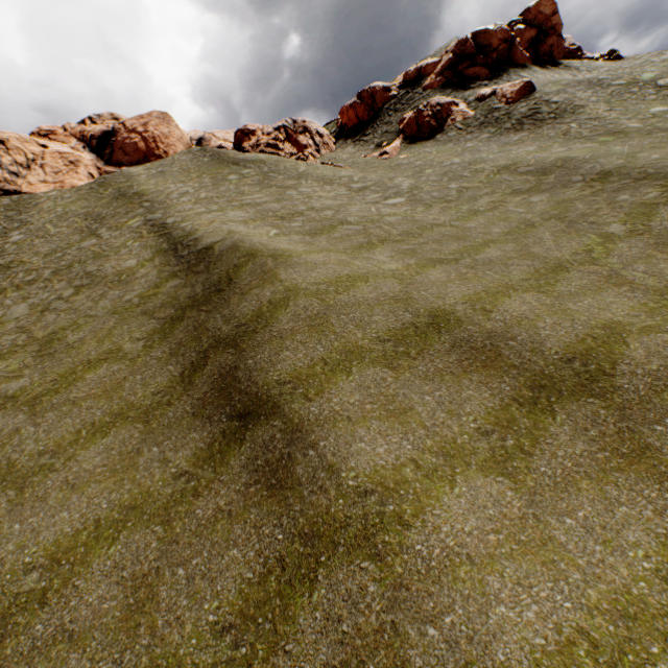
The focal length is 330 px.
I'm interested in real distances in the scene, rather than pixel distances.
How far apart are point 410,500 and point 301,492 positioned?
80.6 inches

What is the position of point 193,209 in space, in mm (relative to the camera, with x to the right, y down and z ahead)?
(-8800, -7819, 20938)

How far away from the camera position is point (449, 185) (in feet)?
73.0

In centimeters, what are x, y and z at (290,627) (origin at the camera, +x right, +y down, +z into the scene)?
(-65, 443, 503)

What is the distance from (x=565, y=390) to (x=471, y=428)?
8.12ft

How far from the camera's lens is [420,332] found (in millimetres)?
9742

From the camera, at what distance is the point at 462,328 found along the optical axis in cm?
966

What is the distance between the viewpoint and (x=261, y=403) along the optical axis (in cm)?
802

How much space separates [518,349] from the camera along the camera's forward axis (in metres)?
8.76

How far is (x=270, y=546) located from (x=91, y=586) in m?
3.51

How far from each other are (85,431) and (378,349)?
839 cm

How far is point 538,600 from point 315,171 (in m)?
29.7

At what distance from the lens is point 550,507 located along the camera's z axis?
19.5 ft

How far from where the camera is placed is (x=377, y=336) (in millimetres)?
9461

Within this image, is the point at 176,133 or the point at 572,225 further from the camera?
the point at 176,133

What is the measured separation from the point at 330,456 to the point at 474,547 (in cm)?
282

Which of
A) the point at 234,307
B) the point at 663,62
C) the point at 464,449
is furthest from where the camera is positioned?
the point at 663,62

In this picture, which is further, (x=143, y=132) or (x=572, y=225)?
(x=143, y=132)

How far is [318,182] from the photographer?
25906mm

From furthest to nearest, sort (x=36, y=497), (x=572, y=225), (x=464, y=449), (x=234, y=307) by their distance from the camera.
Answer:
1. (x=572, y=225)
2. (x=234, y=307)
3. (x=36, y=497)
4. (x=464, y=449)

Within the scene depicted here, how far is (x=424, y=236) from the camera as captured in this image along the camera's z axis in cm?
1577

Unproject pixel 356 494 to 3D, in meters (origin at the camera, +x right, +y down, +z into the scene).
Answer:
(0.41, 2.89, 6.04)
